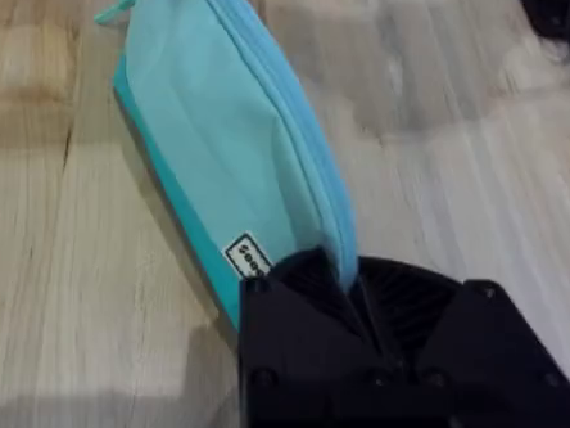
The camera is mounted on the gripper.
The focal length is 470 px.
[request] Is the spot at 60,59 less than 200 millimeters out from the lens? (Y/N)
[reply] N
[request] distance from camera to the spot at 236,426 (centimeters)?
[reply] Its depth is about 23.1 centimeters.
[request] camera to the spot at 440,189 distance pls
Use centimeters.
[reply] I'd estimate 33.3 centimeters.
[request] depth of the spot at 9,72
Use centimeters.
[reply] Approximately 28.3 centimeters.
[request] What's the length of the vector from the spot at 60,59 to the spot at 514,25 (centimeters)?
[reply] roughly 38.1 centimeters
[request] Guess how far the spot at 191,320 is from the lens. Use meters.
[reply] Roughly 0.248 meters from the viewpoint.
